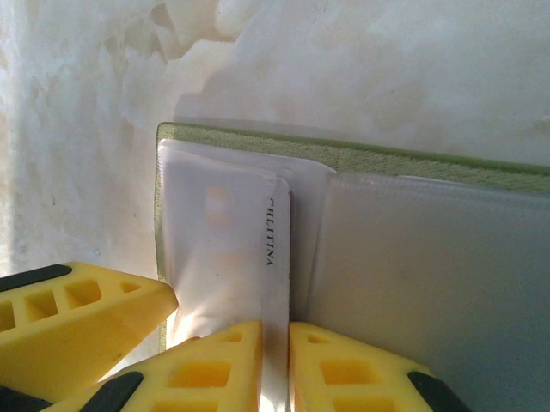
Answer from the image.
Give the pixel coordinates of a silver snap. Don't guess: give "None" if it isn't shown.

None

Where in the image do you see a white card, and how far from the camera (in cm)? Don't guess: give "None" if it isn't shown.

<278, 275>, 9.2 cm

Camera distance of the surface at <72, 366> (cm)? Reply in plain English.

Maybe 11.3 cm.

